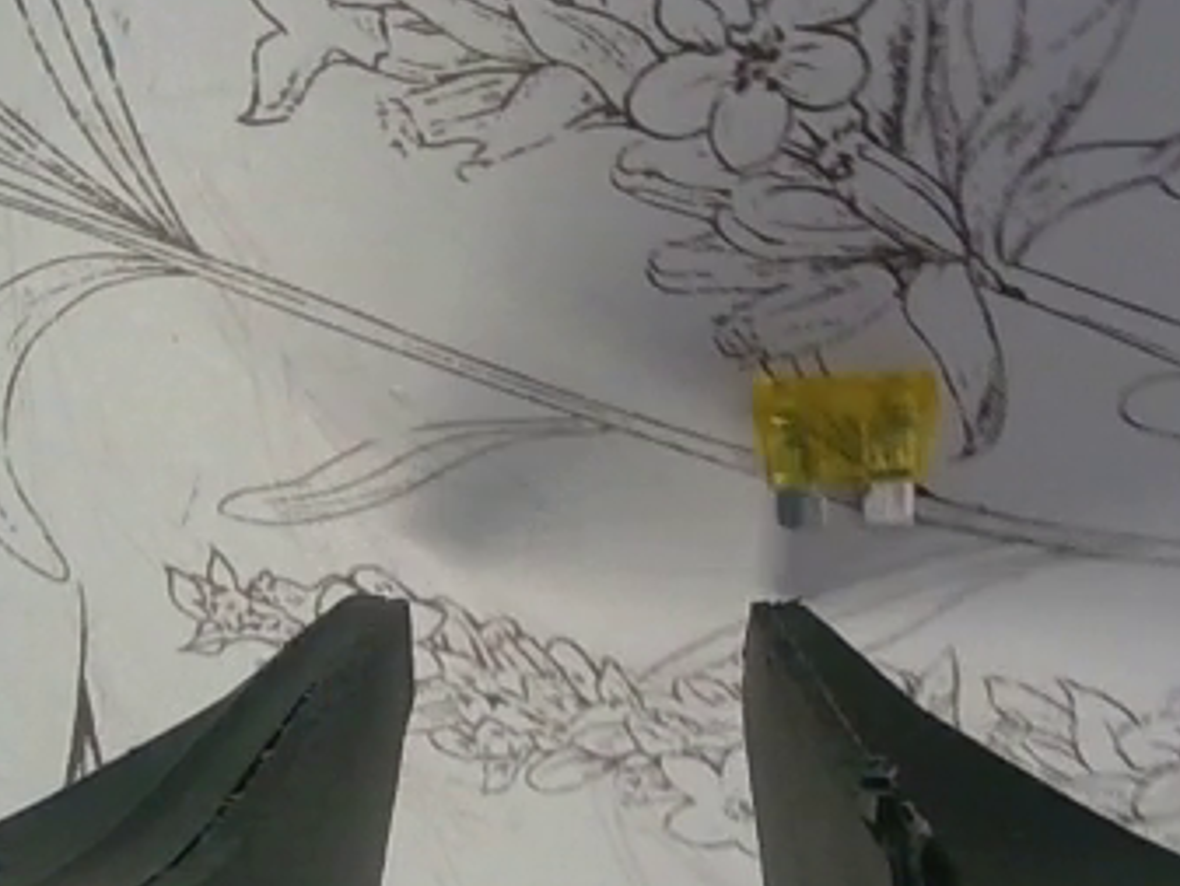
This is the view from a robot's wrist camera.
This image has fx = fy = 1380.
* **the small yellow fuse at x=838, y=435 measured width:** 0.7 inches
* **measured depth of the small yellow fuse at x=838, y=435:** 5.6 inches
